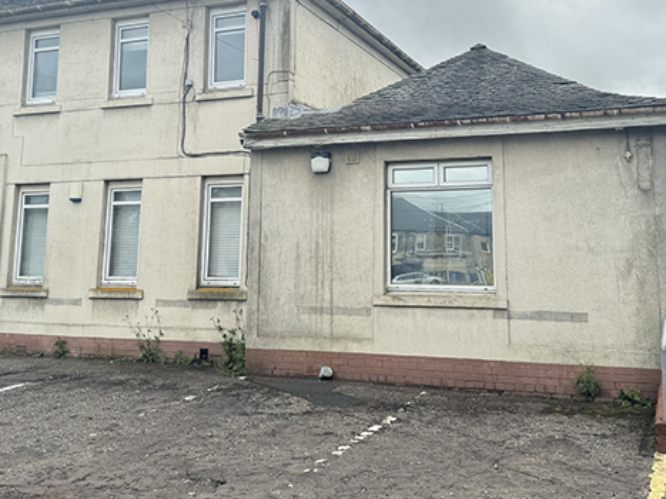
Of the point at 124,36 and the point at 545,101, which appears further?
the point at 124,36

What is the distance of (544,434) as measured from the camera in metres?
7.04

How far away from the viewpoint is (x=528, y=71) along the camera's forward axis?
10521 millimetres

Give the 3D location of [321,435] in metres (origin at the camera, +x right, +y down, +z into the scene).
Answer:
(-0.11, 1.80, 7.16)

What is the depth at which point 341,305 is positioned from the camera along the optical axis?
9.55 meters

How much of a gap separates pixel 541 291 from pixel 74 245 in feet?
25.8

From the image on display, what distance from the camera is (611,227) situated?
27.4 ft

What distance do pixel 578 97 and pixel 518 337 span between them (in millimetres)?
3049

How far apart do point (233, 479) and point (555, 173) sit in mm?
5179

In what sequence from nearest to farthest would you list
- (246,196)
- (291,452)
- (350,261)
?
(291,452) < (350,261) < (246,196)

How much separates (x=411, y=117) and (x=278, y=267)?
269 cm

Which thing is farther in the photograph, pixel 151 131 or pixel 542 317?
pixel 151 131

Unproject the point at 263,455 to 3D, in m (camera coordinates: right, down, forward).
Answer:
(-0.62, 1.83, 6.59)

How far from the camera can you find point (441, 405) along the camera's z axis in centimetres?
825

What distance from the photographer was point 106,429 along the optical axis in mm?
7648

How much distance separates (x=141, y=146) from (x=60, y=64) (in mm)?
2399

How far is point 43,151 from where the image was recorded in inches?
510

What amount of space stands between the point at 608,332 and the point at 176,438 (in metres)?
4.87

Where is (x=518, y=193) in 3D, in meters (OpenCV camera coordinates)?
(2.26, -0.69, 8.81)

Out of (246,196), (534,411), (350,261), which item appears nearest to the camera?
(534,411)

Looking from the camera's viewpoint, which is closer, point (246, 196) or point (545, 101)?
point (545, 101)

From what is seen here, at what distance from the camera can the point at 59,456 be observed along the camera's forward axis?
6.76 m

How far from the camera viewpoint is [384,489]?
18.4 ft
